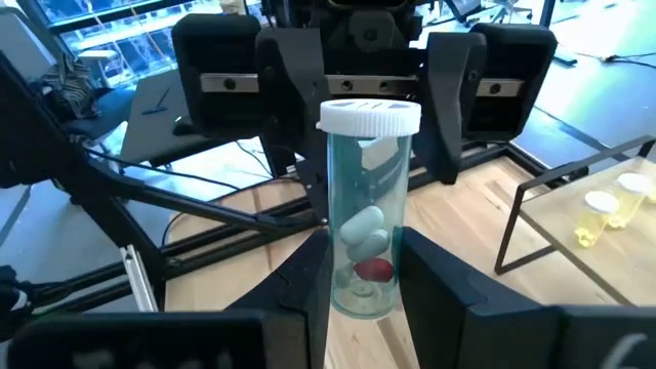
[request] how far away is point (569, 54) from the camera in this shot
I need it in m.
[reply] around 2.876 m
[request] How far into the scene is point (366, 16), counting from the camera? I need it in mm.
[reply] around 155 mm
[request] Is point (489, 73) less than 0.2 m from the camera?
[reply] yep
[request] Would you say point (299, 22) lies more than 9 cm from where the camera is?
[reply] yep
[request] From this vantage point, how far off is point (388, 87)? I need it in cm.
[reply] around 15.9 cm
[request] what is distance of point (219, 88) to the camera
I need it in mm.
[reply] around 162 mm
